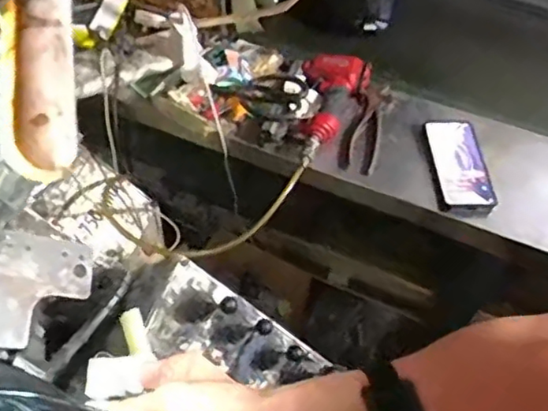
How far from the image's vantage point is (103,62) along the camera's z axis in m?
1.039

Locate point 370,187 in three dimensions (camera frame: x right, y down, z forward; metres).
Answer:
(0.152, -0.029, 0.967)

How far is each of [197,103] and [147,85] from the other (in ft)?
0.436

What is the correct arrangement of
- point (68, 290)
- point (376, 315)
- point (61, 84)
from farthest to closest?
point (376, 315) > point (68, 290) > point (61, 84)

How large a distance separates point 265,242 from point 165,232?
20.27 inches

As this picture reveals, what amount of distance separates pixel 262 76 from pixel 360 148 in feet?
0.694

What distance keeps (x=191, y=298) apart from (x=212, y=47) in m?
0.495

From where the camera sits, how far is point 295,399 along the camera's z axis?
0.402 m

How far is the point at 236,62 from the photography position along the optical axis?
1.095 metres

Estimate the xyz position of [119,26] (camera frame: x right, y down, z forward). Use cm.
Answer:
(-28.3, -32.8, 111.2)

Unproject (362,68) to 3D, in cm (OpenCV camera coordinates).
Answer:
(15.2, -23.6, 105.3)

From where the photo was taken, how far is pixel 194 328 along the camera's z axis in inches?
32.40

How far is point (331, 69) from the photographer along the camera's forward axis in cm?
107.4

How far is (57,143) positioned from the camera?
0.202m

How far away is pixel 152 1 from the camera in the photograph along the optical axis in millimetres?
1185

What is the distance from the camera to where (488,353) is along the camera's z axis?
0.434 meters

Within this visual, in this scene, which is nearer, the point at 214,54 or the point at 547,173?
the point at 547,173

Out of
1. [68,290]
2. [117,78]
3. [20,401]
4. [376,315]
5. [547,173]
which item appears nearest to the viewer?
[20,401]

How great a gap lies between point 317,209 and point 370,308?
329 millimetres

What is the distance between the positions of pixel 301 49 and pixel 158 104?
0.470 metres

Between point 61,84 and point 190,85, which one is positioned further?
point 190,85

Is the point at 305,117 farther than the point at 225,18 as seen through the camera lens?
No

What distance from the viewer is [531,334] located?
0.425m
